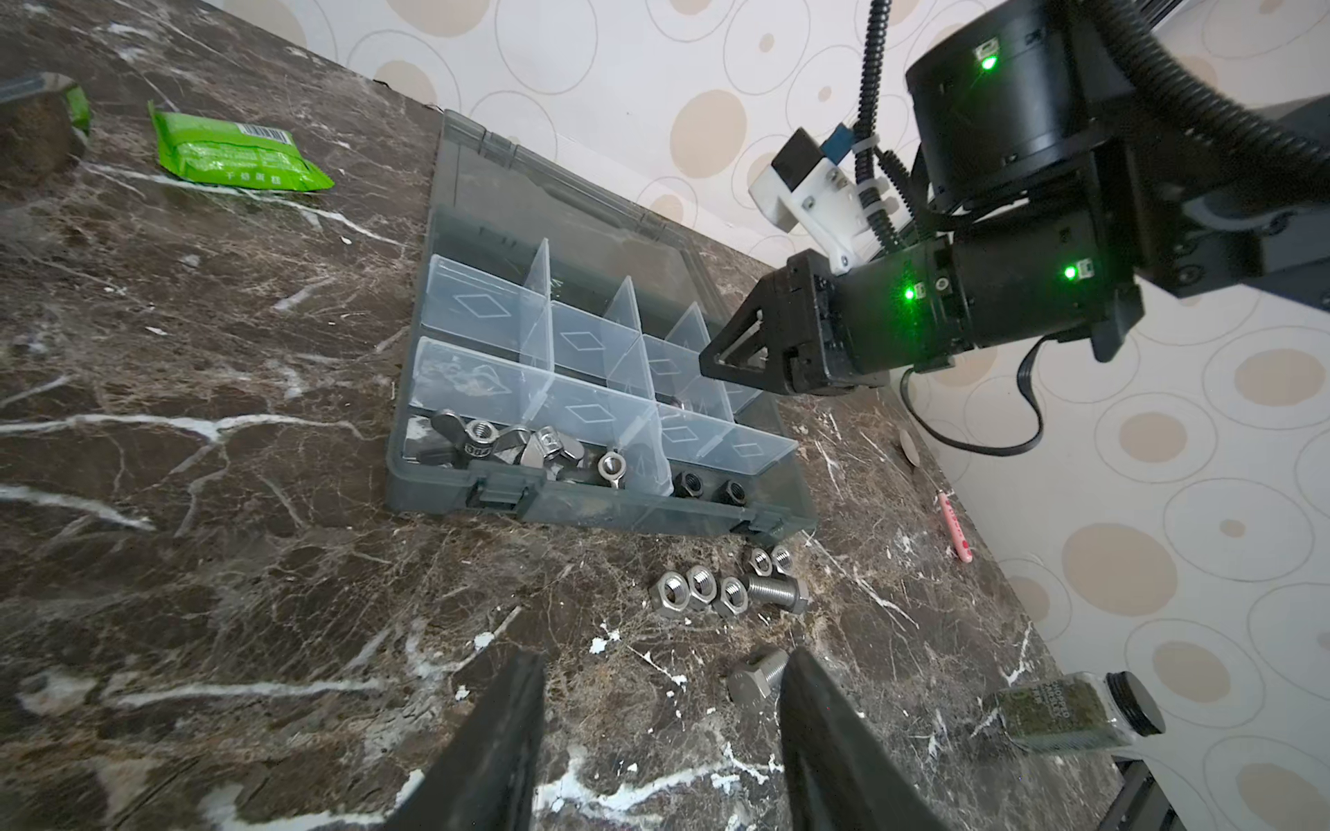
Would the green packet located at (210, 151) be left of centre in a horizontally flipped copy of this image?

No

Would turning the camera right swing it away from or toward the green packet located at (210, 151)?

Away from

